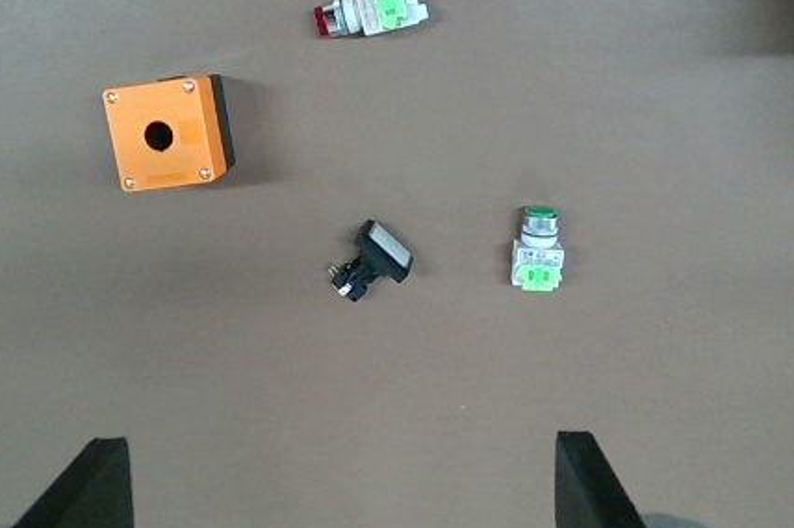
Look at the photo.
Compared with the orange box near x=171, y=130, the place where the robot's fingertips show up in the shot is lower.
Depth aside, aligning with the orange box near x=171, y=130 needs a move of 6 inches to the left and 3 inches up.
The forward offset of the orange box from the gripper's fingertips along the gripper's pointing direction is 14 inches.
